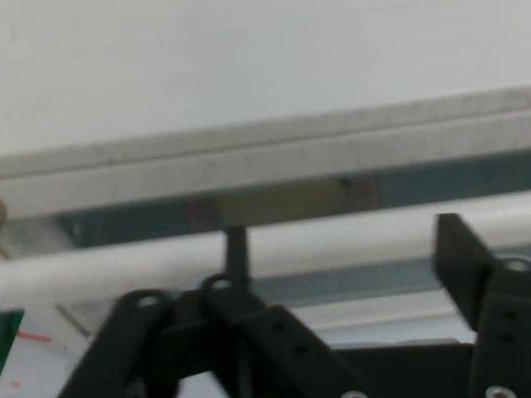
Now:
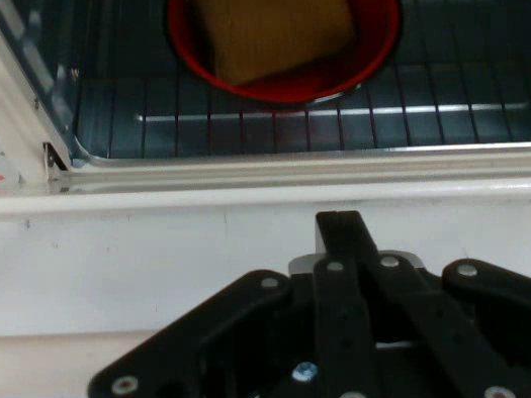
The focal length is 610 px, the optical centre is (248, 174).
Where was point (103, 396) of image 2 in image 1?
on the gripper
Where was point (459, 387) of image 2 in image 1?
on the gripper
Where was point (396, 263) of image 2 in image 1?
on the gripper
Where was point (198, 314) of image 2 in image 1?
on the gripper
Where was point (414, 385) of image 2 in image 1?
on the gripper
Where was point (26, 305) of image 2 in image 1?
out of view
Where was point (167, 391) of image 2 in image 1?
on the gripper
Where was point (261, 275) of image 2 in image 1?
on the gripper
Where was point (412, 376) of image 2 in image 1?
on the gripper
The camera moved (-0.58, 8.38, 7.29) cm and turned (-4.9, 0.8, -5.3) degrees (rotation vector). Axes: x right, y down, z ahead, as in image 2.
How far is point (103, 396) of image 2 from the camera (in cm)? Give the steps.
In image 1: it moves with the camera, so can't triangulate
Depth by eye ≈ 10.3 cm
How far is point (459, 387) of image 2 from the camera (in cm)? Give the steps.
In image 1: it moves with the camera, so can't triangulate
Depth by eye ≈ 9.7 cm
